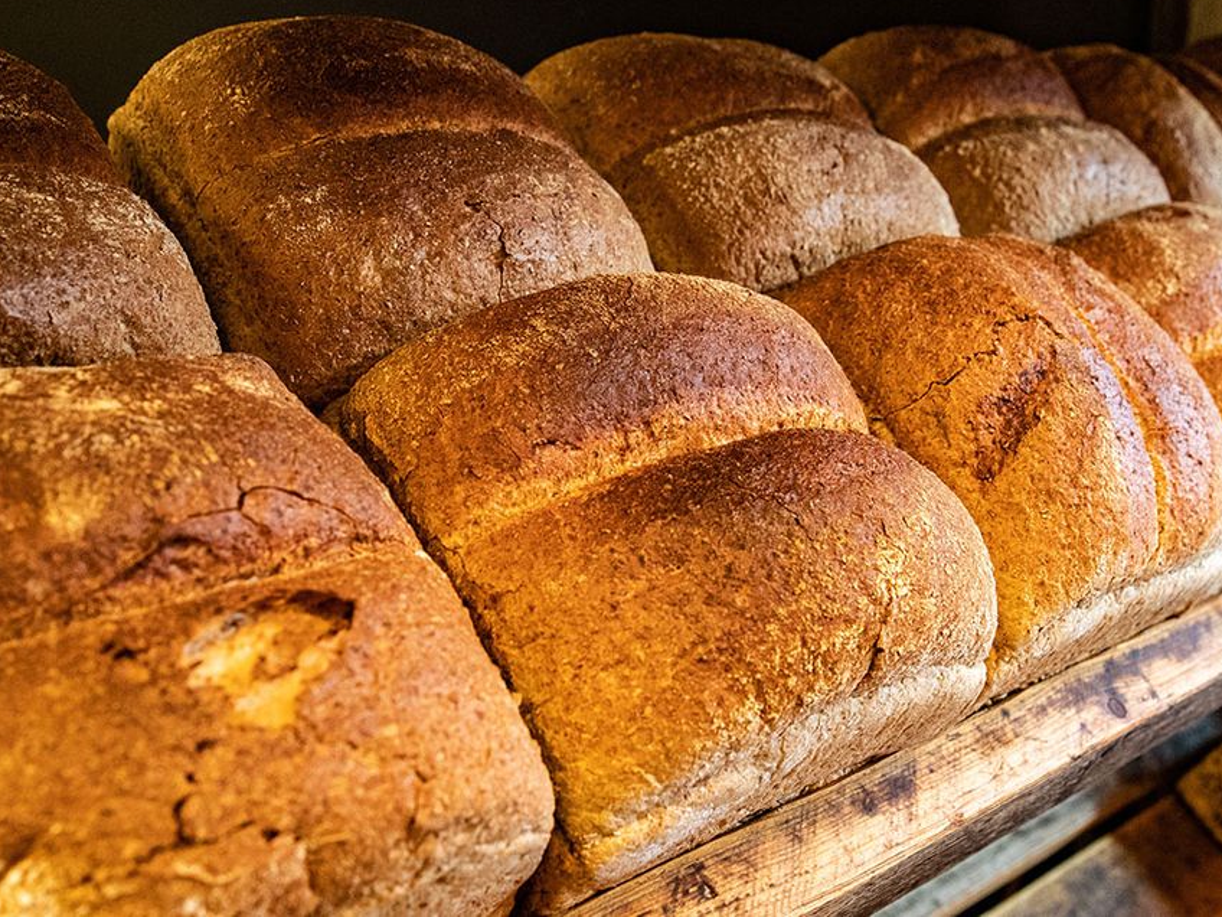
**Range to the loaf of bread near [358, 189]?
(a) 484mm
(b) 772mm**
(a) 484mm

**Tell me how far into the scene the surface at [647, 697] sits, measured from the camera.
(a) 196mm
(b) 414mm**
(b) 414mm

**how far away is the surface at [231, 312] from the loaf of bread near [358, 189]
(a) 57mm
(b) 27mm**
(a) 57mm

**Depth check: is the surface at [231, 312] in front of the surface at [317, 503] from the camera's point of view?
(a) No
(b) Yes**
(a) No

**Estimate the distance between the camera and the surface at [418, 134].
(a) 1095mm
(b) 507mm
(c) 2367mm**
(b) 507mm

